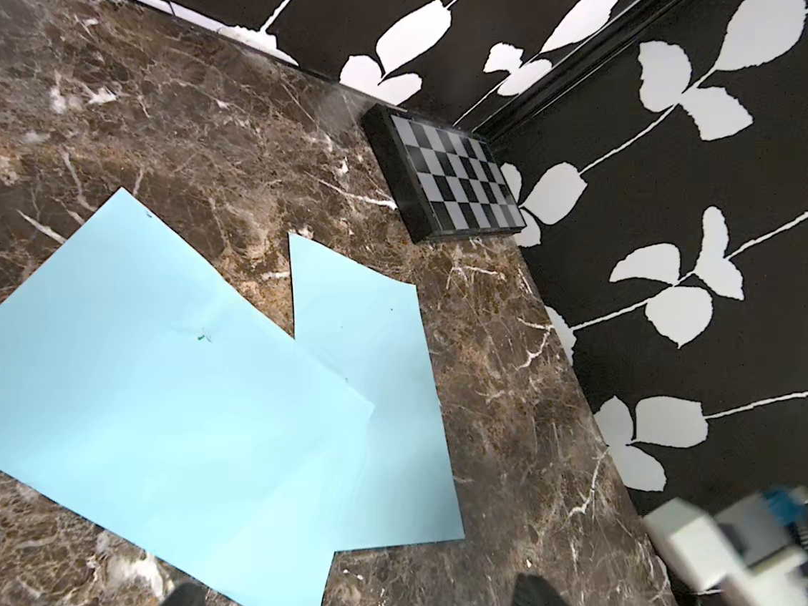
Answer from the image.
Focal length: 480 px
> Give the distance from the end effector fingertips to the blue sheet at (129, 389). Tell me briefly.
About 18.2 cm.
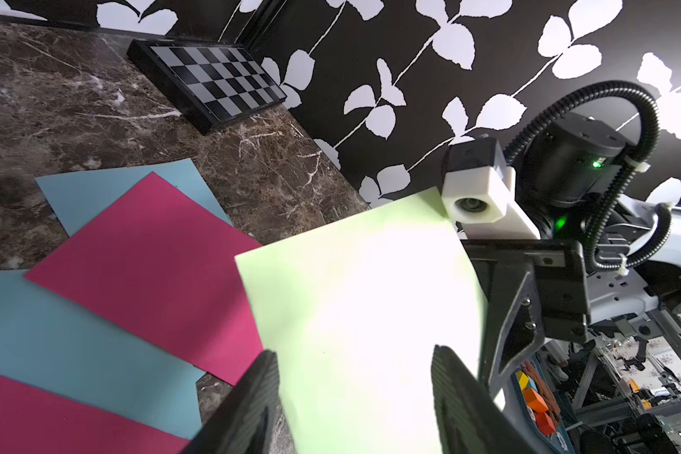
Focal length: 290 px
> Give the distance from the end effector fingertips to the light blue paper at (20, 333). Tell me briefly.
About 23.9 cm.
